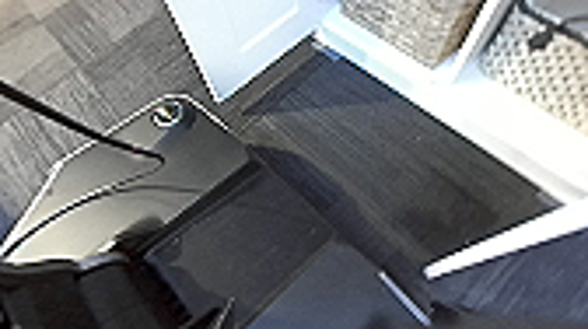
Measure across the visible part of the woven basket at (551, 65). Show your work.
Real size ≈ 13.3 cm
Opposite edges: (530, 100), (567, 41)
Size in pixels = √((567 − 530)² + (100 − 41)²) = 70 px
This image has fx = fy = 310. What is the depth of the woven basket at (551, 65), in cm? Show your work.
Distance from the camera = focal length × real size ÷ size in pixels = 310 × 13.3 ÷ 70 = 58.9 cm
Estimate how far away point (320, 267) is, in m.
0.43
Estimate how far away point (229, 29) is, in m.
0.66
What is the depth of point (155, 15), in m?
1.04
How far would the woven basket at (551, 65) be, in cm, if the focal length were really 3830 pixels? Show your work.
Distance from the camera = focal length × real size ÷ size in pixels = 3830 × 13.3 ÷ 70 = 727.7 cm
